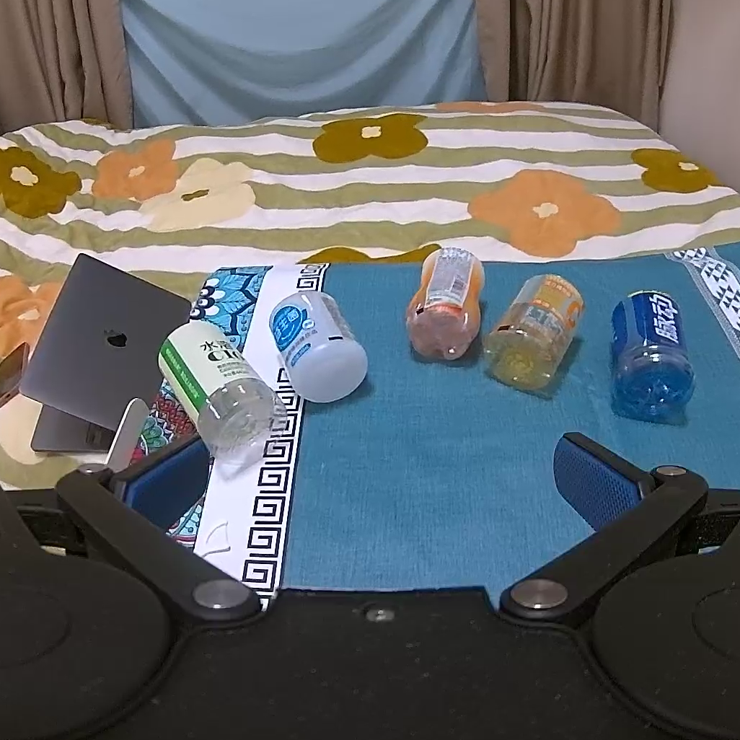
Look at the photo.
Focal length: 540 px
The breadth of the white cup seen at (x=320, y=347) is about 6 cm.
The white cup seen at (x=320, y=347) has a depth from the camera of 38 cm.
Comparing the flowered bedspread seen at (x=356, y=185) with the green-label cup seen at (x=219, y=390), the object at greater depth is the flowered bedspread.
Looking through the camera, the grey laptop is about 66 cm away.
